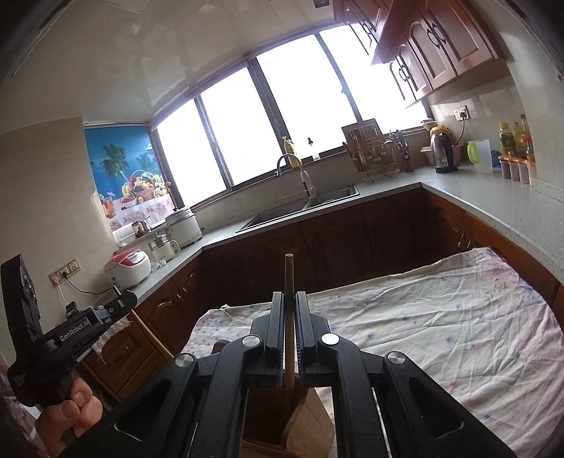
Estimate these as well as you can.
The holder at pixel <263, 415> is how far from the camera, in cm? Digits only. 16.4
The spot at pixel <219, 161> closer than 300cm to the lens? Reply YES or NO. YES
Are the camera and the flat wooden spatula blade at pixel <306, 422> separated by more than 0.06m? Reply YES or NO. YES
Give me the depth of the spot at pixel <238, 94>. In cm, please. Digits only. 167.2
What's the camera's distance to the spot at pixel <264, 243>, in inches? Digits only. 50.9
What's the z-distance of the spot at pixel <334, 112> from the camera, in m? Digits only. 1.553
